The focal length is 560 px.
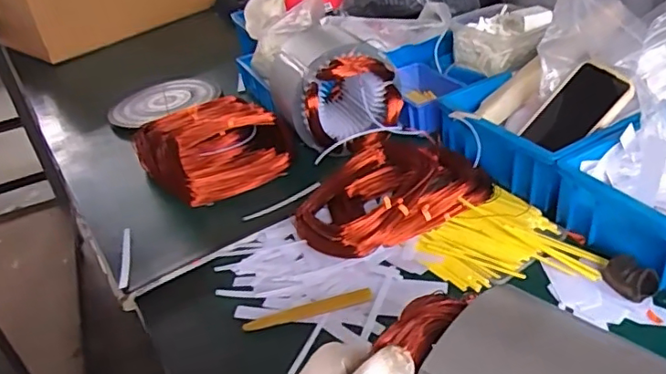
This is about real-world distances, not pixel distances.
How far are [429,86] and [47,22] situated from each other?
0.894 meters

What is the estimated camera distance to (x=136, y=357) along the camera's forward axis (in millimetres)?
1550

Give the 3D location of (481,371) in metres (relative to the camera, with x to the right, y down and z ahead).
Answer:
(0.070, 0.087, 0.262)

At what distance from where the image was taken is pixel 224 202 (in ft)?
2.432

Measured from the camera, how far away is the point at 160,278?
62.9cm

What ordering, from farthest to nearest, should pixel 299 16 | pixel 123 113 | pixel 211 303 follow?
pixel 123 113, pixel 299 16, pixel 211 303

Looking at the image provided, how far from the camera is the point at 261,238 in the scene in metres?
0.667

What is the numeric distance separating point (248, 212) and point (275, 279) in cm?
13.4

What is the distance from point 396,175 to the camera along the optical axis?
708 mm

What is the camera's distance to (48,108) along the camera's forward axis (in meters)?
1.224

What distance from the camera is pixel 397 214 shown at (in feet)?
2.057

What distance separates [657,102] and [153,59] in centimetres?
113.4

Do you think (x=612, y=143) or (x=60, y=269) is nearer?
(x=612, y=143)

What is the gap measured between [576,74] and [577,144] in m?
0.122

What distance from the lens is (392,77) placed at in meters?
0.744

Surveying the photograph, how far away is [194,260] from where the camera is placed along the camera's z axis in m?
0.645

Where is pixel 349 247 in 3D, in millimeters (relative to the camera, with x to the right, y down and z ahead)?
(18, 66, 608)

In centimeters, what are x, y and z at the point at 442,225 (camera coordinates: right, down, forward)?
(12.5, 4.4, 63.3)

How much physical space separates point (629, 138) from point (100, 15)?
45.62 inches

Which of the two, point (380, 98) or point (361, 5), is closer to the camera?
point (380, 98)

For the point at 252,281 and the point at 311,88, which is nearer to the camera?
the point at 252,281

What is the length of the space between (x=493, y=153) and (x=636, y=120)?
164 mm

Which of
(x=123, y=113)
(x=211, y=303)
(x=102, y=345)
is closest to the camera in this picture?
(x=211, y=303)
